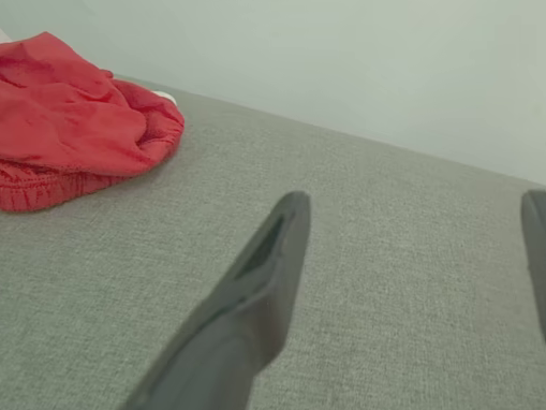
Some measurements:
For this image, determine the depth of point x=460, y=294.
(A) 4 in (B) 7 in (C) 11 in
(C)
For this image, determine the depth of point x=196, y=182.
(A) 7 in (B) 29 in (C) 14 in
(C)
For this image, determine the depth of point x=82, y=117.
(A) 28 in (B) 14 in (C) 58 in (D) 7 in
(B)
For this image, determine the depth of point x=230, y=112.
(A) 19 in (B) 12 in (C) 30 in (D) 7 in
(A)
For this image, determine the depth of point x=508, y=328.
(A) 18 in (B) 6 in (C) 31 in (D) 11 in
(D)
